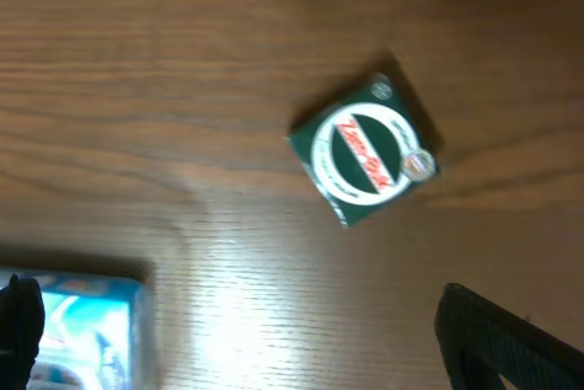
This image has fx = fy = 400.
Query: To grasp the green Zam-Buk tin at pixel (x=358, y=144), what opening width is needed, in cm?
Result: 6.1
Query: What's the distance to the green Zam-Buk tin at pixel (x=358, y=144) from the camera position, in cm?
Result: 21.7
